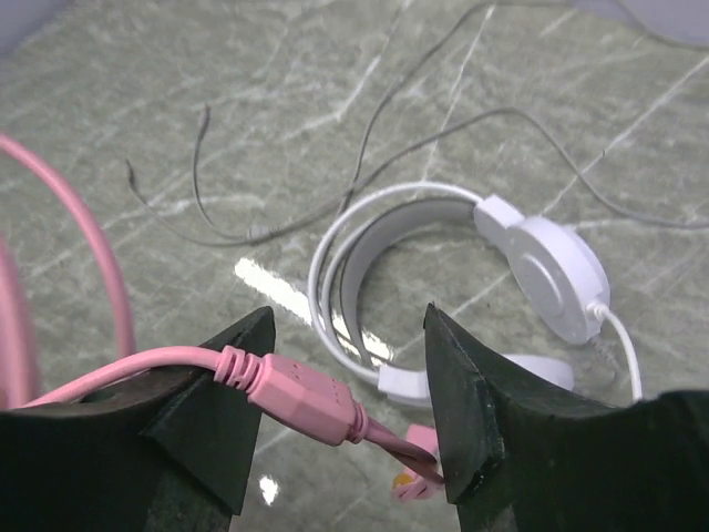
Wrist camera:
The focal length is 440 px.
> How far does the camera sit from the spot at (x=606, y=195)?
It's 404 millimeters away.
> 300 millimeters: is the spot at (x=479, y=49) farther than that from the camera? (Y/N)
Y
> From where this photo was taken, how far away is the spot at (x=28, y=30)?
Estimated at 606 millimeters.
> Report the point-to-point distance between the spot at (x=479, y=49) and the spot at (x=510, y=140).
The distance is about 131 millimeters.
